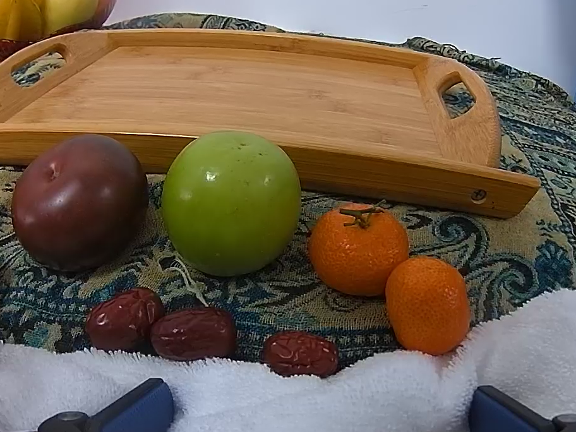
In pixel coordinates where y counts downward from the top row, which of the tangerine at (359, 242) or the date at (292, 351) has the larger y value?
the date
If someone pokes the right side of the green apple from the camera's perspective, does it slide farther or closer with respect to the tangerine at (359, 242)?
farther
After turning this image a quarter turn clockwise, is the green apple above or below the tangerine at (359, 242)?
above
